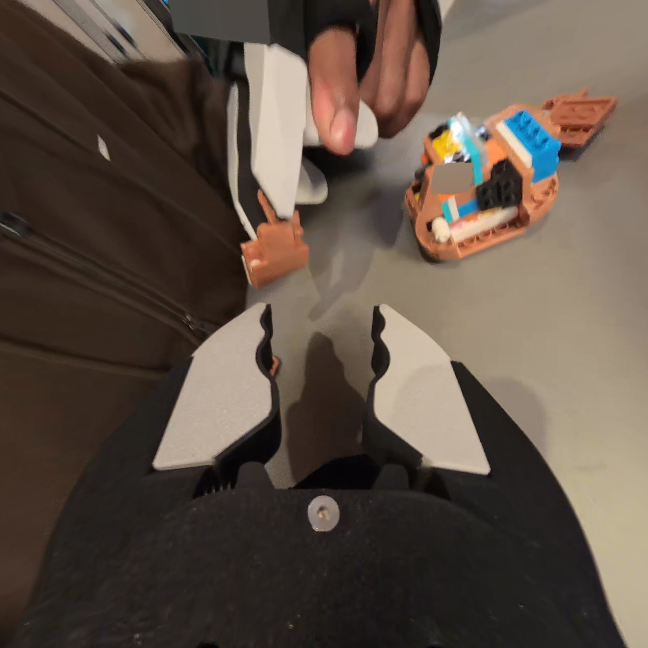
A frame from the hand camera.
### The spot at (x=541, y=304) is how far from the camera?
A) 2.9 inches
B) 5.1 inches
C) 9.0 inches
B

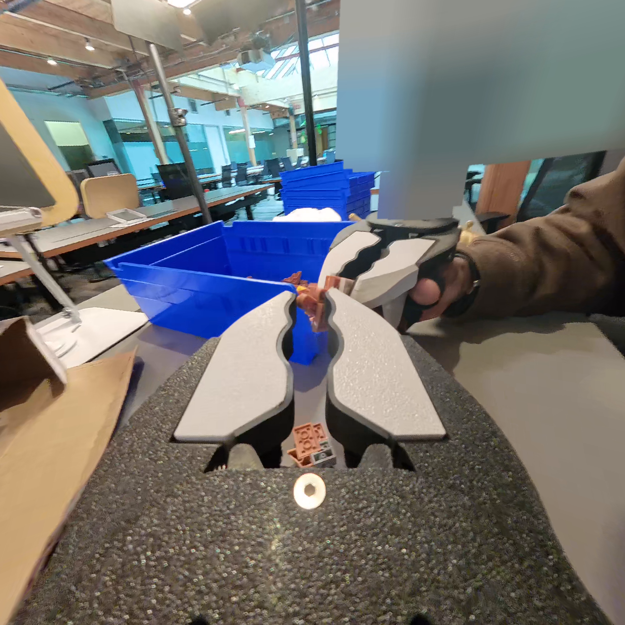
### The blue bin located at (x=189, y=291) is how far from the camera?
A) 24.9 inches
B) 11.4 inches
B

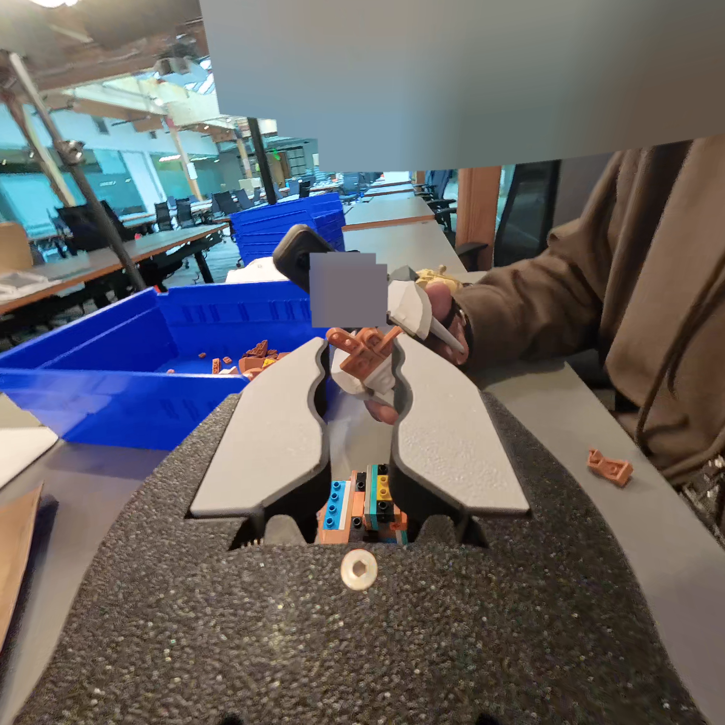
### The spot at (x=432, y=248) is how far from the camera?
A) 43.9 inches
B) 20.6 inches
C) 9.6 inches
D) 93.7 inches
A

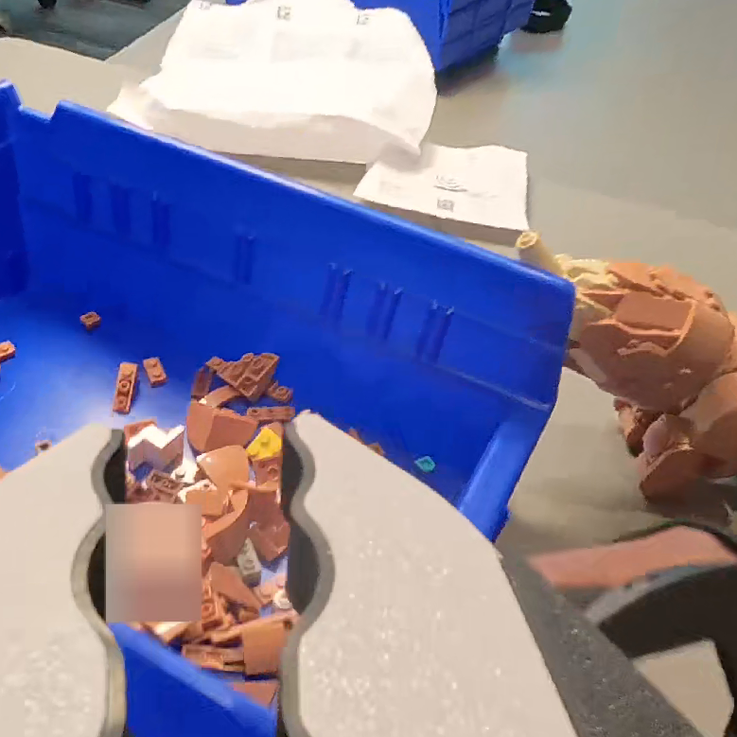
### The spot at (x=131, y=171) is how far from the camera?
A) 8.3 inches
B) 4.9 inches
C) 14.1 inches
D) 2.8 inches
C

